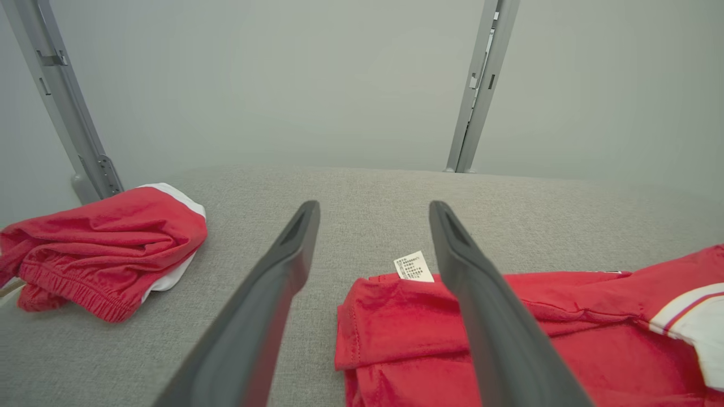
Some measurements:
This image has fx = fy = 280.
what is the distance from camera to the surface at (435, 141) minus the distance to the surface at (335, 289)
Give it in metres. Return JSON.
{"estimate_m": 0.509}

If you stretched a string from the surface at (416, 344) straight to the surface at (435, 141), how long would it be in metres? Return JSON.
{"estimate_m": 0.646}

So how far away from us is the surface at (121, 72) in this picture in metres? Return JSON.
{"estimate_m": 0.643}

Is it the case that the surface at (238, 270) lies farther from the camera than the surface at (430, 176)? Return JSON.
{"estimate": false}

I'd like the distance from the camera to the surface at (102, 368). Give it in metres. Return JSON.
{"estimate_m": 0.186}

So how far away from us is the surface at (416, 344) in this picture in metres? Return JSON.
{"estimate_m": 0.188}

